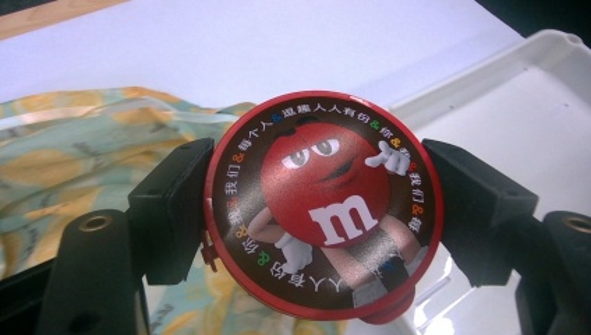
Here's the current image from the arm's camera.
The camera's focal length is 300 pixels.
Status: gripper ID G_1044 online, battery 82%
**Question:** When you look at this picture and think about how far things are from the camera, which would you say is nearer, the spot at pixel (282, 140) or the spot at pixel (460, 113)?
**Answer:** The spot at pixel (282, 140)

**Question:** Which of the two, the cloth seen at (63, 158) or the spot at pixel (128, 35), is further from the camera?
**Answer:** The spot at pixel (128, 35)

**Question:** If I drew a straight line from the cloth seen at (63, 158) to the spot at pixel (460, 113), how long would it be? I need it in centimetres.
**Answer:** About 33.6 cm

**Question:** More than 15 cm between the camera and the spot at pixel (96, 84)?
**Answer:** Yes

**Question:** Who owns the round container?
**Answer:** I can't tell who owns it from the photo.

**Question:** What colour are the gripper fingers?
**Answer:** Black or dark grey.

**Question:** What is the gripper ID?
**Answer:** G_1044

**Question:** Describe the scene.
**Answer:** A round container with a cartoon candy character on its face is held between two dark gripper fingers. Behind it, a patterned cloth lies on the left and a pale tray sits on the right, on a light surface.

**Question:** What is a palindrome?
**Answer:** A palindrome is a word or phrase that reads the same forwards and backwards, such as "level".

